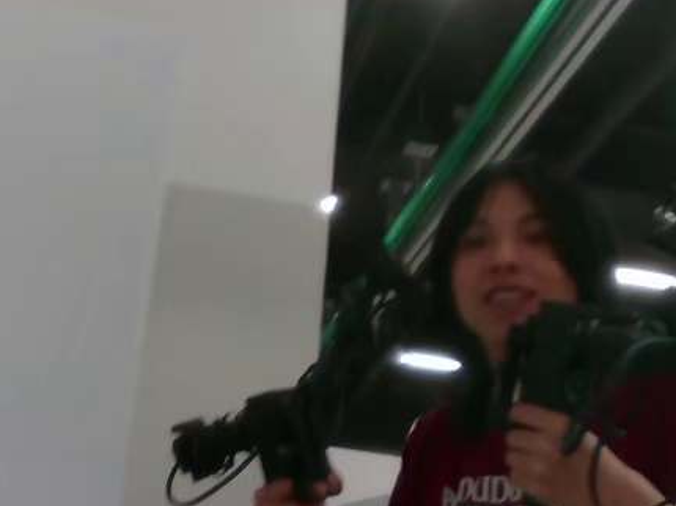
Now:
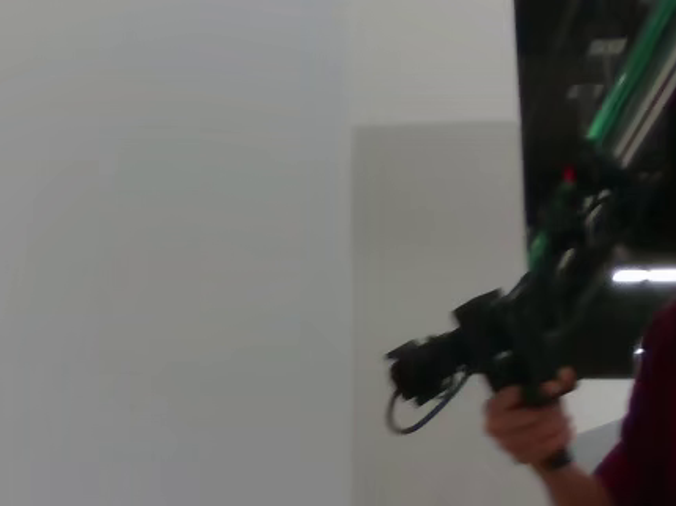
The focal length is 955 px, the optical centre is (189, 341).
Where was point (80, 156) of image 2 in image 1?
out of view
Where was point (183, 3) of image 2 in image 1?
[11, 39]
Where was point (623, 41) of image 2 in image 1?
[435, 148]
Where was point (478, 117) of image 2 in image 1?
[293, 198]
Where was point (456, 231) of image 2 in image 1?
[259, 303]
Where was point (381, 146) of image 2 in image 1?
[200, 209]
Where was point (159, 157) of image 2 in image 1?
out of view
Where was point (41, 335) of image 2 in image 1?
out of view
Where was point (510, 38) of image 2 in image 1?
[331, 130]
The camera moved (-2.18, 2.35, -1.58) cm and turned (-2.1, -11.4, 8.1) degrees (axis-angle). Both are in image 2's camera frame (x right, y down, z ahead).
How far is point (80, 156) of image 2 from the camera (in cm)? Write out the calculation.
Match in image 1: out of view, so can't triangulate
Depth by eye ≈ 92.9 cm
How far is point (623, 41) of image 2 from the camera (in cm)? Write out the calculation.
Match in image 1: (435, 148)
Lens distortion: small
Without the rotation = (435, 148) rotated by (2.1, 11.4, -8.1) degrees = (618, 46)
Disparity in x = 618 − 623 = -5 px, too small to triangulate
Depth by eye ≈ 582.2 cm
